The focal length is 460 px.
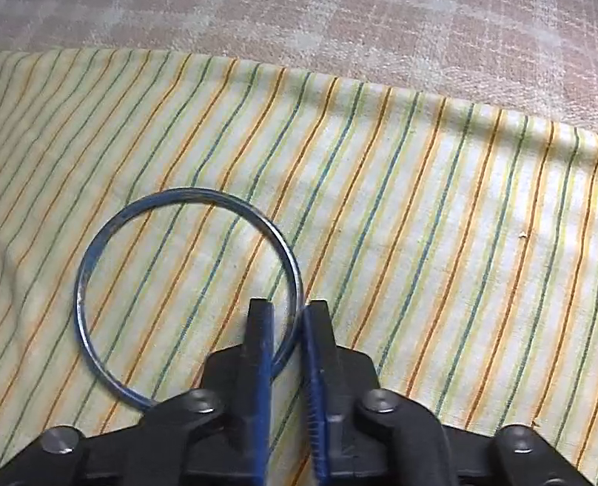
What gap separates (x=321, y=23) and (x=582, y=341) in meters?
0.149

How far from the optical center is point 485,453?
75mm

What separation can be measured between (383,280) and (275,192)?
0.042 meters

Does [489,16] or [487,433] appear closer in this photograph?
[487,433]

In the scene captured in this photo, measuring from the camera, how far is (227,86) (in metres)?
0.156

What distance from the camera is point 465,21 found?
0.162 metres

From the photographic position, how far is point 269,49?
6.42 inches

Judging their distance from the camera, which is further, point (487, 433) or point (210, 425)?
point (487, 433)

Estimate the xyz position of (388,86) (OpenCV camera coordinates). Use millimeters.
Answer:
(31, -53, 147)

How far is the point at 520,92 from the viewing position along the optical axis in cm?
14.5

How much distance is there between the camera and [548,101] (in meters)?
0.143

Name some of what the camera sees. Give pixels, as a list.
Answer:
- thin dark bangle ring [189,296]

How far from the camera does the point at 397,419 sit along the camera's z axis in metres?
0.078

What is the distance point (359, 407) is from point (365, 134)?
3.57 inches

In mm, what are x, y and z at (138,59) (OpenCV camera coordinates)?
(-65, -74, 167)

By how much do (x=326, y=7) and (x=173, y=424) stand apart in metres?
0.164

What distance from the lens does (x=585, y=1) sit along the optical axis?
0.541ft

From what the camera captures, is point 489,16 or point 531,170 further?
point 489,16
